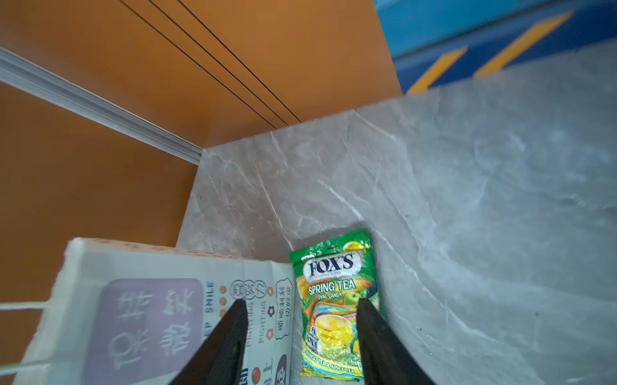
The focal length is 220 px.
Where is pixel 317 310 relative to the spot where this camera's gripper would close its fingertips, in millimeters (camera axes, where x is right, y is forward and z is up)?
(24, 203, -109)

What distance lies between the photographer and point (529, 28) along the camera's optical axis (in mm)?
231

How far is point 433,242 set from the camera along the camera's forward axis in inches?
10.46

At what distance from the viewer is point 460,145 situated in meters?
0.280

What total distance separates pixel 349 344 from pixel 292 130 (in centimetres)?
37.5

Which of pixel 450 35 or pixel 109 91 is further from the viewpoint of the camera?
pixel 109 91

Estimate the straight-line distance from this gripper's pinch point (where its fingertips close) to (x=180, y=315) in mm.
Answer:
171

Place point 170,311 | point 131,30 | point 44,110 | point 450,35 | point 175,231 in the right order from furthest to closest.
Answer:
point 175,231, point 44,110, point 131,30, point 450,35, point 170,311

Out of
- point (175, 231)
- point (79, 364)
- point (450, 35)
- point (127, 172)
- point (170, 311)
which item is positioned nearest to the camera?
point (79, 364)

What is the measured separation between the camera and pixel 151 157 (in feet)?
2.007

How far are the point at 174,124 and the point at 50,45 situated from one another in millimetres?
233

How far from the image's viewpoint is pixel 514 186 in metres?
0.238

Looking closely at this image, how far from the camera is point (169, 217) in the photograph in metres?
0.644

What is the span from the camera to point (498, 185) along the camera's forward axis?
246 mm

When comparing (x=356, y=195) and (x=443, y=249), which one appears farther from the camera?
(x=356, y=195)

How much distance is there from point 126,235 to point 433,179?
0.695 m

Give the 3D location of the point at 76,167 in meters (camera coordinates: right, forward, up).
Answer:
(-0.511, 0.492, 0.040)

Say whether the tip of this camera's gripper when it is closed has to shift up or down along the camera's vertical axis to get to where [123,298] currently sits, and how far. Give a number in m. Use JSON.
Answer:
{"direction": "down", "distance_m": 0.037}

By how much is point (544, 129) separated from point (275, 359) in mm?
411

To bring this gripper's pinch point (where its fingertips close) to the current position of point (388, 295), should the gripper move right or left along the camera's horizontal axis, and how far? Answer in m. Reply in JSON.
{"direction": "right", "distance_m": 0.113}

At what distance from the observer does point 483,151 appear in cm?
26.4

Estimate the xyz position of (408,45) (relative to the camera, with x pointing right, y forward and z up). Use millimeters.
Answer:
(134, 270, 166)

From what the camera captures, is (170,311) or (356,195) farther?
(356,195)

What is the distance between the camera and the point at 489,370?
20.9 centimetres

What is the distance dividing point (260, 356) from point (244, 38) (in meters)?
0.392

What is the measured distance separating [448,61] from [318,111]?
0.694 feet

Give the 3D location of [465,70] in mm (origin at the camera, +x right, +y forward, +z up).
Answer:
(220, 289, 145)
